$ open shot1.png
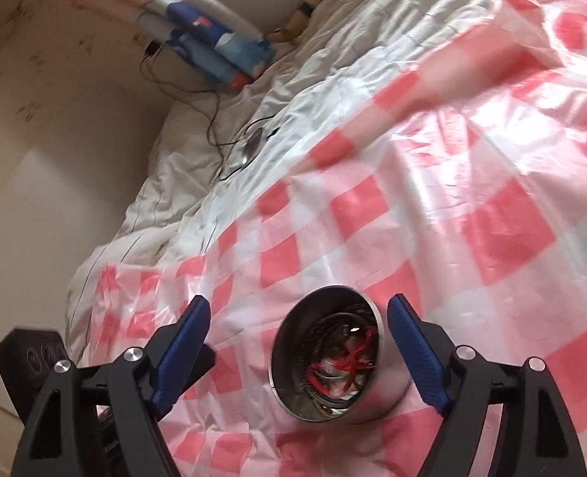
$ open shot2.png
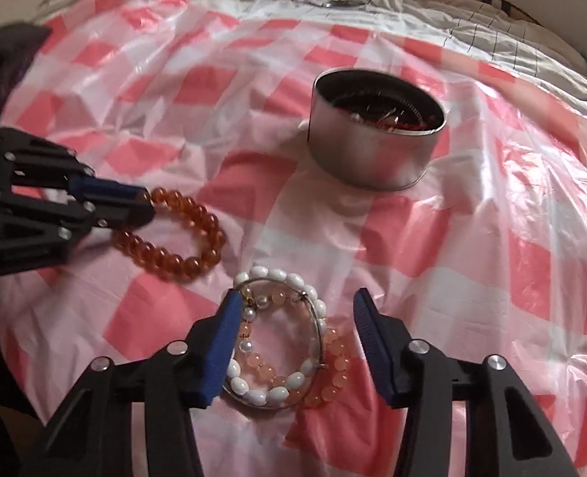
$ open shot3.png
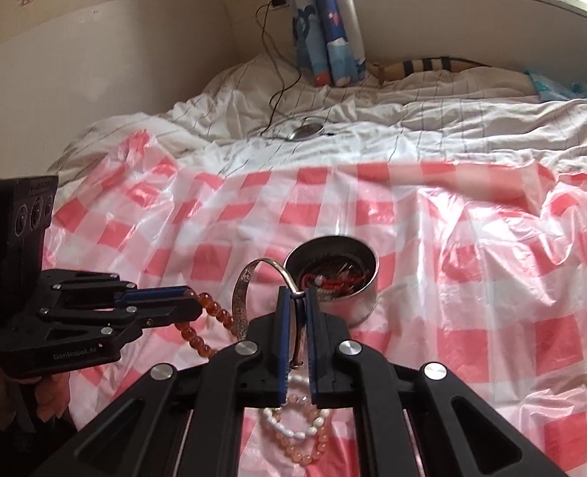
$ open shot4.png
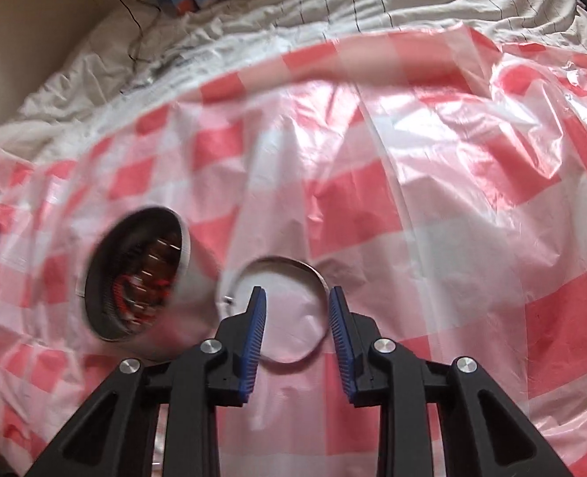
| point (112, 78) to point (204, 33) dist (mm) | 285 |
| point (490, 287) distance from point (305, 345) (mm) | 99 |
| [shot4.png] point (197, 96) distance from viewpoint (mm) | 292 |
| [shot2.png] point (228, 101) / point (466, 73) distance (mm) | 310 |
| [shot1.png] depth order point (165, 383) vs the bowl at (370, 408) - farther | bowl at (370, 408) |
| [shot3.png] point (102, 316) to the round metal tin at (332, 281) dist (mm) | 224 |
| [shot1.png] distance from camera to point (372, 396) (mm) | 130 |
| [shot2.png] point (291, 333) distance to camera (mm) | 131 |
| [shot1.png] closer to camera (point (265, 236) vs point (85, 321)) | point (265, 236) |
